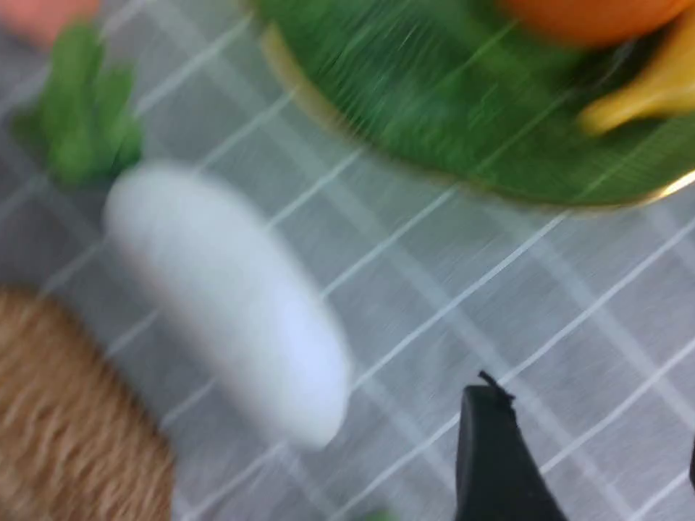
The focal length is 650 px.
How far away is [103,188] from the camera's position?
0.952 ft

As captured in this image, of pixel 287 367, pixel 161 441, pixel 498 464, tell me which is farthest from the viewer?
pixel 161 441

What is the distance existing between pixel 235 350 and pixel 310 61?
0.407 ft

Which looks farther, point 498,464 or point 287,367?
point 287,367

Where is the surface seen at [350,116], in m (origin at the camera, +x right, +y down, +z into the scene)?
(0.001, -0.059, 0.268)

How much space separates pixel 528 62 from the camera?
288mm

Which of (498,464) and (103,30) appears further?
(103,30)

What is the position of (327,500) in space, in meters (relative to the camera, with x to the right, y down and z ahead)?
(-0.008, 0.101, 0.274)

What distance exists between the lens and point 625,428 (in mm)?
280

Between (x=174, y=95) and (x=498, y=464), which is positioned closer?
(x=498, y=464)

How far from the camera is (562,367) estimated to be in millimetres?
282

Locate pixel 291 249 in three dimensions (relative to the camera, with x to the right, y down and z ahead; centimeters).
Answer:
(-2.5, -0.5, 28.7)

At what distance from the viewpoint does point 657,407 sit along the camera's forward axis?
0.281m

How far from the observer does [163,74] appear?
0.298 metres

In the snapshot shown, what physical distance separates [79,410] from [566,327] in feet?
0.652

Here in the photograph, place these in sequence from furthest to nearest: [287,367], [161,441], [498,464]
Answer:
[161,441]
[287,367]
[498,464]

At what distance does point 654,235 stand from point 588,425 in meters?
0.089

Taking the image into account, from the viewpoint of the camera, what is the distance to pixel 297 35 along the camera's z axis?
277 millimetres

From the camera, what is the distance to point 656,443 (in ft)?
0.916

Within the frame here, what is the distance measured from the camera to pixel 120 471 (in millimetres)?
230

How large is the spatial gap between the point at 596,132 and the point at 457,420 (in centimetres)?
13.6

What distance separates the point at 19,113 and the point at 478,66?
206 mm

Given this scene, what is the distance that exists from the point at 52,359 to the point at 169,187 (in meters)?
0.077
